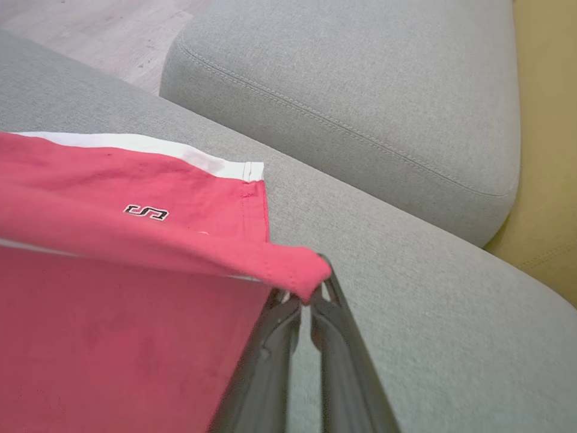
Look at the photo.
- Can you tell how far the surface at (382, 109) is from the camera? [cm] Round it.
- 40cm.
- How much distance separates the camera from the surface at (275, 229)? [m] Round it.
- 0.24m.
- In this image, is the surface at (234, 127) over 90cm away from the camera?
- No.
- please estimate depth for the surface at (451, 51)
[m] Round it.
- 0.50m.
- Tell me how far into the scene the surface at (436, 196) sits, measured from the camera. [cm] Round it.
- 40cm.
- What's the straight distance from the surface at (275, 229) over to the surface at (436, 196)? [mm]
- 266mm.
